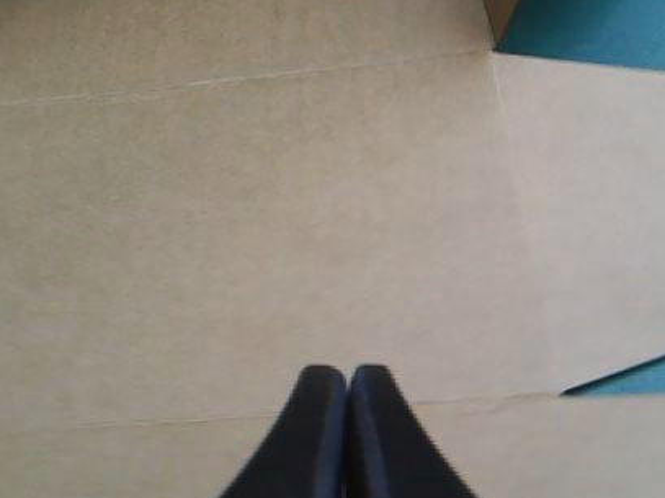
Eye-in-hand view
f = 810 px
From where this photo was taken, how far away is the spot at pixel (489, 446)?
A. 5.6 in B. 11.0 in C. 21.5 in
B
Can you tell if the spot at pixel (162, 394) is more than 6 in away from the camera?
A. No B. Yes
B
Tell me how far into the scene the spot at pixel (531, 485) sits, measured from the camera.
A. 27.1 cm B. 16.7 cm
A
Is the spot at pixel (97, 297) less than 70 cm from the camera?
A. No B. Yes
B
